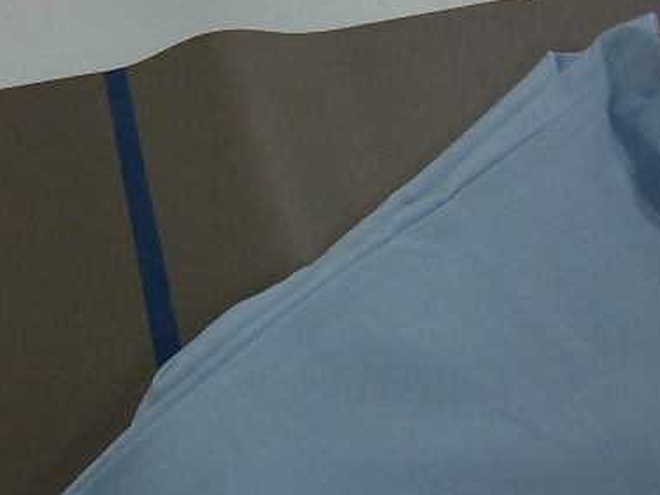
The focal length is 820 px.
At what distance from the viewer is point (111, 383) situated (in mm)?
284

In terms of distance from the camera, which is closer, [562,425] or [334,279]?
[562,425]

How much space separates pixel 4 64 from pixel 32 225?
0.23m

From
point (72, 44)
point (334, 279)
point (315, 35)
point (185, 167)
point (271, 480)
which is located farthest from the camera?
point (72, 44)

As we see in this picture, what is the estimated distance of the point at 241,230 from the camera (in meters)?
0.32

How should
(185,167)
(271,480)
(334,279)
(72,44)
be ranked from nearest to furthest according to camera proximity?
(271,480)
(334,279)
(185,167)
(72,44)

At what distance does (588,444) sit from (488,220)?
94mm

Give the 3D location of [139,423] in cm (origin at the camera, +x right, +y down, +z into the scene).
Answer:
(-6.4, 5.9, 26.9)

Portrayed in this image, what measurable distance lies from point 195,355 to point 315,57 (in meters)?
0.16

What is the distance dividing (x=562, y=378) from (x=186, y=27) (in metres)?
0.35

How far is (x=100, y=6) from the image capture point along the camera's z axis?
21.29 inches

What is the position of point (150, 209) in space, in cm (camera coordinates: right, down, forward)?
(-7.3, -1.5, 32.5)

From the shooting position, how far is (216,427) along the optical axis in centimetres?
27.4

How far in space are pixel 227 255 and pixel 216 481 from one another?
0.09 metres

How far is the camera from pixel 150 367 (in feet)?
0.95

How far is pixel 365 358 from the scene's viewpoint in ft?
0.97

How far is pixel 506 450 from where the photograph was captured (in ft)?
0.92

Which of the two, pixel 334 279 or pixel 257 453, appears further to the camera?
pixel 334 279

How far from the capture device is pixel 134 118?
0.35 m

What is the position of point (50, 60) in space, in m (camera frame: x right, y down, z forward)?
(-0.180, -0.120, 0.511)

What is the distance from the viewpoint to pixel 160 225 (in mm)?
321

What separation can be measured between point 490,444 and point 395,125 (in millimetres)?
144
